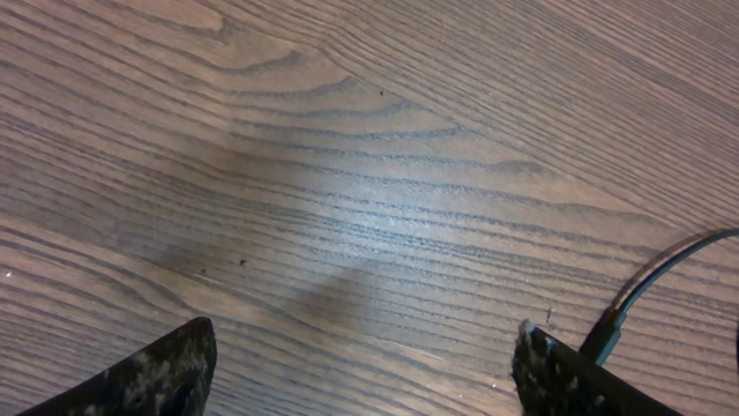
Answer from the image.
How far away from the viewer does the surface at 540,158 sit? Report lengths in centimeters. Number only.
21.4

What depth does the camera see the surface at 177,322 at? Report lengths in centimeters. Number only.
17.0

Depth estimate for the surface at 709,165, please. Report lengths in centimeters. Number only.
23.9

what depth is the surface at 423,118 at
Report lengths in centimeters. Number only.
20.2

